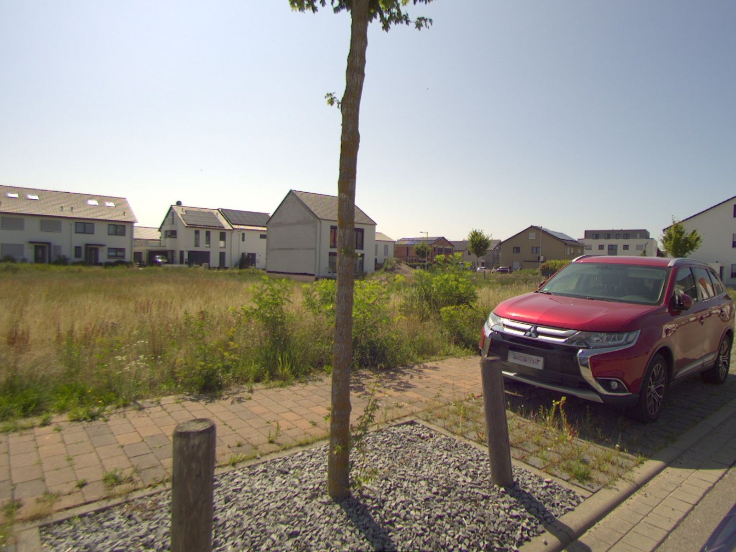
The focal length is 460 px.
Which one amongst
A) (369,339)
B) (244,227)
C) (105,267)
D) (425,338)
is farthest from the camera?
(244,227)

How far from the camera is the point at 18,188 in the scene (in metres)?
58.0

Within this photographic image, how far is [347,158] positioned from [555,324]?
9.26ft

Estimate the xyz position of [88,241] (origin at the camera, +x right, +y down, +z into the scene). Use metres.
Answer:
(-34.21, -4.06, 57.61)

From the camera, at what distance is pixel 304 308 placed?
685 centimetres

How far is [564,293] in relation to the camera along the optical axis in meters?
5.25

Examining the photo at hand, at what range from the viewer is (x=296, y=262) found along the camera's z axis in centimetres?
5227

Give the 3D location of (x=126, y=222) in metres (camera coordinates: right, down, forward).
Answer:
(-30.88, -6.56, 60.16)

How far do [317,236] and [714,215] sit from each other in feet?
132

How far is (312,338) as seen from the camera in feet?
20.9

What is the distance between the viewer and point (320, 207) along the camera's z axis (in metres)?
51.6

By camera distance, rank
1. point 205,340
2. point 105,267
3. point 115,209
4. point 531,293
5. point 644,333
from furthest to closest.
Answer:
point 115,209
point 105,267
point 205,340
point 531,293
point 644,333

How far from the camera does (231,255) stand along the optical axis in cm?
6877

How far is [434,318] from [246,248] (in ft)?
214

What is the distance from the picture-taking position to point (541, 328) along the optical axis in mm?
4447

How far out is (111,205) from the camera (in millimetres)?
61844

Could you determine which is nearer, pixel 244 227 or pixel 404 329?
pixel 404 329

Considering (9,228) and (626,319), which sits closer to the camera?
(626,319)

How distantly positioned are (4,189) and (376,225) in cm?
4468

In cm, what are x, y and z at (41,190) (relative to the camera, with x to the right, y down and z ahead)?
(-4112, -1039, 5960)

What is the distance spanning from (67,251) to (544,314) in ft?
210

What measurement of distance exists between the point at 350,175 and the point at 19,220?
2540 inches

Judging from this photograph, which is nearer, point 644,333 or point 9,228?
point 644,333
